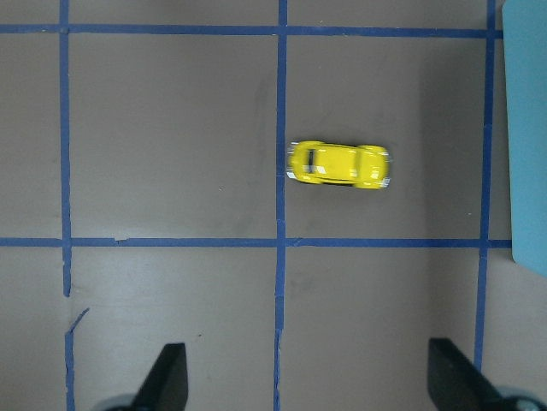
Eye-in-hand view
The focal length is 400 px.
The distance from the camera to the surface at (145,241) is 18.0 inches.
The surface at (401,291) is at a depth of 18.5 inches.
The surface at (164,57) is at a depth of 17.4 inches.
The surface at (193,240) is at a depth of 18.1 inches.
Along the camera's viewing axis, the surface at (400,20) is 17.5 inches out.
